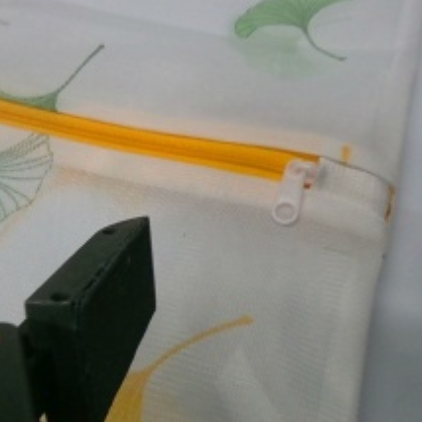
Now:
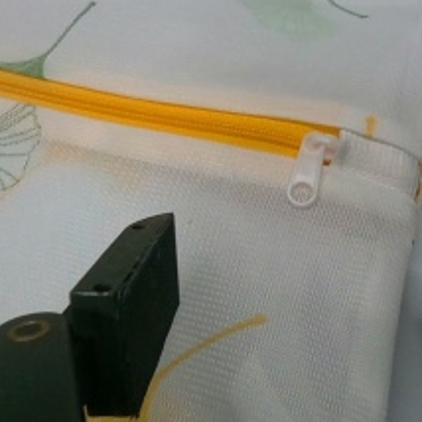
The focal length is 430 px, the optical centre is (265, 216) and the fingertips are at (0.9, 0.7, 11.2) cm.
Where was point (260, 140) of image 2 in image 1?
[248, 166]
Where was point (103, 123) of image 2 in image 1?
[108, 151]
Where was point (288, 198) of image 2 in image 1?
[273, 216]
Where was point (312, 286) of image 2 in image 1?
[293, 293]
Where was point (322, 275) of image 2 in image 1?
[302, 283]
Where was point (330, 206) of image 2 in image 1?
[310, 223]
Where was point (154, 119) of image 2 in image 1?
[154, 147]
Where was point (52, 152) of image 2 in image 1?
[62, 176]
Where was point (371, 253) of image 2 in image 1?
[346, 265]
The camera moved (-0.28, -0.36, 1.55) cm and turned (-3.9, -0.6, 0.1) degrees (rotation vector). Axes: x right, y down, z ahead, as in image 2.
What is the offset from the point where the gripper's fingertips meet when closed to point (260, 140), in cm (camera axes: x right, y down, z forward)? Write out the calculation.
Match in image 1: (248, 166)
Lens distortion: small
Corrected for the turn = (248, 166) rotated by (3.9, 0.6, -0.1) degrees = (252, 136)
Shift in x = 252 - 260 = -8 px, too small to triangulate
Estimated depth ≈ 13.6 cm
Right of the camera = (x - centre x) × depth / focal length = (260 - 265) × 13.6 / 430 = -0.2 cm
Down from the camera = (y - centre y) × depth / focal length = (140 - 216) × 13.6 / 430 = -2.4 cm
From the fingertips = (right, down, depth) - fingertips = (-0.2, -2.4, 13.6) - (0.9, 0.7, 11.2) = (-1.1, -3.1, 2.4) cm
Is that point where the fingertips would close? no
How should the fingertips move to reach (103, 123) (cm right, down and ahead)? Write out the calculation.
Match in image 1: (108, 151)
Lens distortion: small
Corrected for the turn = (108, 151) rotated by (3.9, 0.6, -0.1) degrees = (111, 121)
Shift in x = 111 - 103 = 8 px, too small to triangulate
Estimated depth ≈ 14.1 cm
Right of the camera = (x - centre x) × depth / focal length = (103 - 265) × 14.1 / 430 = -5.3 cm
Down from the camera = (y - centre y) × depth / focal length = (123 - 216) × 14.1 / 430 = -3.0 cm
From the fingertips = (right, down, depth) - fingertips = (-5.3, -3.0, 14.1) - (0.9, 0.7, 11.2) = (-6.2, -3.7, 2.9) cm
Is that point where the fingertips would close? no
